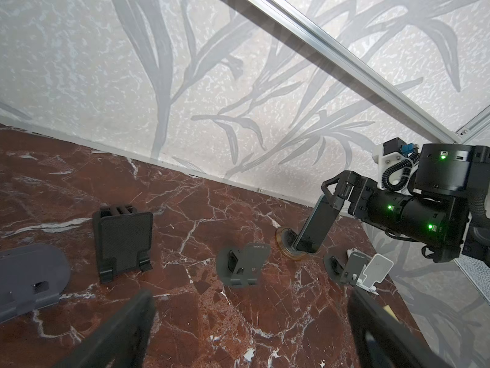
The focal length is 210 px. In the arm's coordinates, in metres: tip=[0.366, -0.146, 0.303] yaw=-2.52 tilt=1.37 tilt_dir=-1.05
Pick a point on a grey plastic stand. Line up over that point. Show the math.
Grey plastic stand: pixel (20, 277)
Going straight down, the gripper lands: below the image
Gap right in the image ≈ -0.167 m
Gap up in the image ≈ 0.078 m
Image right, in the arm's axes = (cos(yaw), sin(yaw)) = (cos(-2.52), sin(-2.52)) = (-0.813, -0.582)
Image up, in the arm's axes = (-sin(yaw), cos(yaw)) = (0.582, -0.813)
Move = gap right × image right + gap up × image up = -0.167 × (-0.813, -0.582) + 0.078 × (0.582, -0.813) = (0.181, 0.034) m
New position = tip + move = (0.366, -0.146) + (0.181, 0.034) = (0.547, -0.112) m
Distance to move = √(0.181² + 0.034²) = 0.184 m
Already lined up (within 0.02 m)? 0.184 ≥ 0.02, so no
